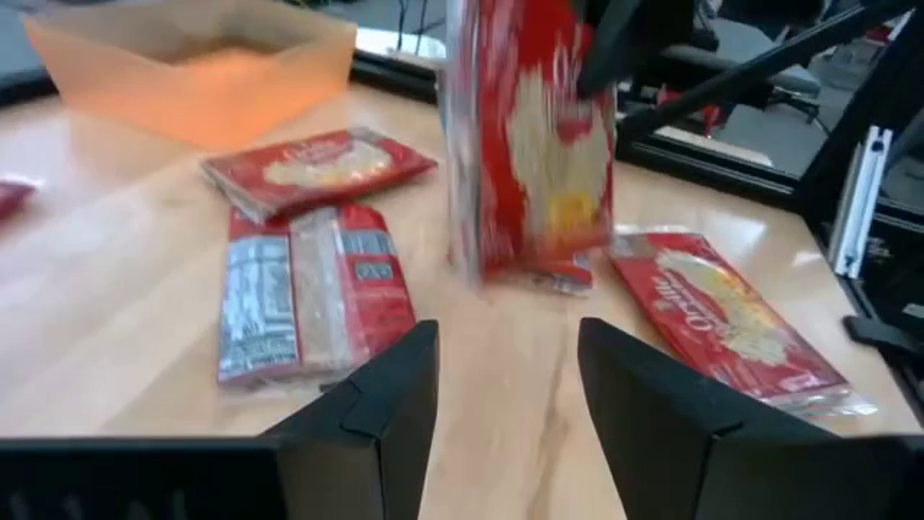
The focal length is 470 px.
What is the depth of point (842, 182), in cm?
47.8
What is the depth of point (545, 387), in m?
0.265
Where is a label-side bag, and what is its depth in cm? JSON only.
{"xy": [719, 325], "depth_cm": 31.4}
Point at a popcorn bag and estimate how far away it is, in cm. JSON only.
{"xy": [280, 179], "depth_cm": 35.2}
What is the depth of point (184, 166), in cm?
37.2
